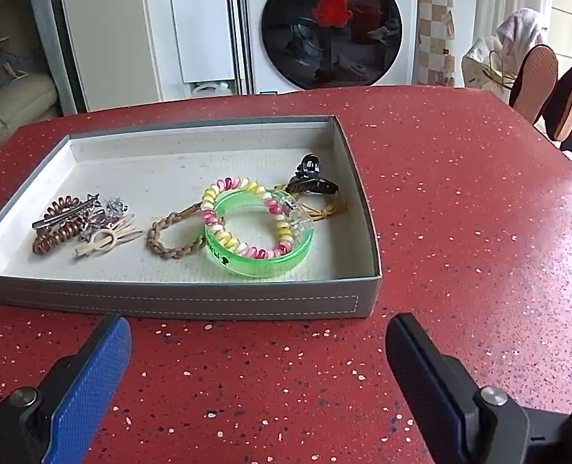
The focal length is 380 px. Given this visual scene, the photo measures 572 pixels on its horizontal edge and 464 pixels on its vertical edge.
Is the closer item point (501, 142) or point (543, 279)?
point (543, 279)

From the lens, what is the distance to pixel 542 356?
189 millimetres

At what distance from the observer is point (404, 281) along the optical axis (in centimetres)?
24.4

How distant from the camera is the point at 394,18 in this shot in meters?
1.134

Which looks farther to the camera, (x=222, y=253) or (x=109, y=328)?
(x=222, y=253)

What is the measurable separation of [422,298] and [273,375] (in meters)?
0.107

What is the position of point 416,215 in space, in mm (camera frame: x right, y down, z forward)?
(106, -13, 295)

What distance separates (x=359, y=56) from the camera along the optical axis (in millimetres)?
1228

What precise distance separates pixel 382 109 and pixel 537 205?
0.231 meters

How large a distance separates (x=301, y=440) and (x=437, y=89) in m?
0.514

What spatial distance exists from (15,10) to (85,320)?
1489 millimetres

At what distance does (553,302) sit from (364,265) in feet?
0.480

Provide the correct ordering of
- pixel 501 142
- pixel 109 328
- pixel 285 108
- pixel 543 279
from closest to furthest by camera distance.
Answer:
pixel 109 328
pixel 543 279
pixel 501 142
pixel 285 108

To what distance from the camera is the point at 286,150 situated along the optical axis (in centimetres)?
36.9

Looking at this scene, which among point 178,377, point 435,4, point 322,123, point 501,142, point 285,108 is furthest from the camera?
point 435,4

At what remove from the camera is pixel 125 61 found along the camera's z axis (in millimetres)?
954

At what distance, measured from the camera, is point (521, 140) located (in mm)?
396

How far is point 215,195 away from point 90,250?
105mm

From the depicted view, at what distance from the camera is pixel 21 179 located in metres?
0.363

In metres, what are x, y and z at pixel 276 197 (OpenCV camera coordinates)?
(-0.007, -0.025, 0.277)

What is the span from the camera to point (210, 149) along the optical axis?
0.370m

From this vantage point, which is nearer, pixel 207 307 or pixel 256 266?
pixel 207 307

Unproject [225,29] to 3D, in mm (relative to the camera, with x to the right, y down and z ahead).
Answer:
(-202, -710, 1189)
